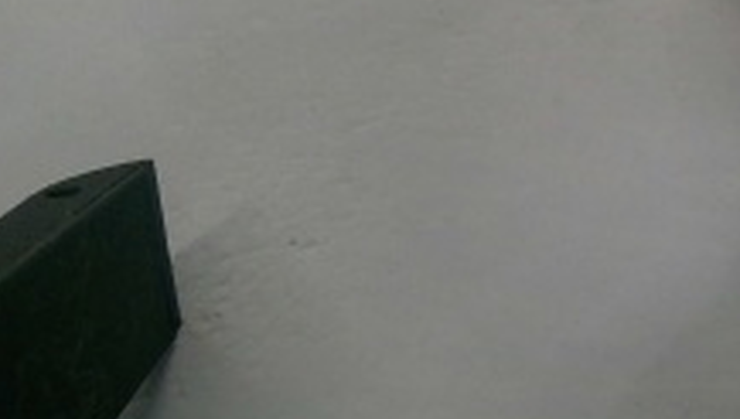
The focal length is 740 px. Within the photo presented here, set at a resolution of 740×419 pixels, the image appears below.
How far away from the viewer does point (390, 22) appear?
0.118 metres

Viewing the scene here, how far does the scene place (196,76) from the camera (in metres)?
0.118

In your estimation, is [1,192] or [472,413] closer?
[472,413]

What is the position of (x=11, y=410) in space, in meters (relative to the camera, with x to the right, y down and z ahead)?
(-0.029, 0.017, 0.067)

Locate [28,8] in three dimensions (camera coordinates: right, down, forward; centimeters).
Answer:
(-5.3, -3.2, 12.7)

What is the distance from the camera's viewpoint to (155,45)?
0.121 meters

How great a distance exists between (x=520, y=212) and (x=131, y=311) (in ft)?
0.167

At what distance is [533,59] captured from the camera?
0.369ft

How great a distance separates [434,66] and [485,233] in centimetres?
2.9

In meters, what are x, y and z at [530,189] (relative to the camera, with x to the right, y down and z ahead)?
(0.023, -0.003, 0.103)

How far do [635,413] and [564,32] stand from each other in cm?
6.0

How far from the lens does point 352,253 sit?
0.103 m

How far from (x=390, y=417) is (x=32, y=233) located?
0.045 m

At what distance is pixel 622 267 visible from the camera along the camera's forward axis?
3.82 inches

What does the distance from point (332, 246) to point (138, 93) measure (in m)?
0.039

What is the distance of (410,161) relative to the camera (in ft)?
0.353

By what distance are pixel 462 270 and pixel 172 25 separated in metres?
0.061

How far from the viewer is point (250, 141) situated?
112 mm

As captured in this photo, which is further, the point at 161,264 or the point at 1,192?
the point at 1,192

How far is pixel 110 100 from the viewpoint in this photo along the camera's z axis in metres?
0.117

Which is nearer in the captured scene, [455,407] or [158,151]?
[455,407]
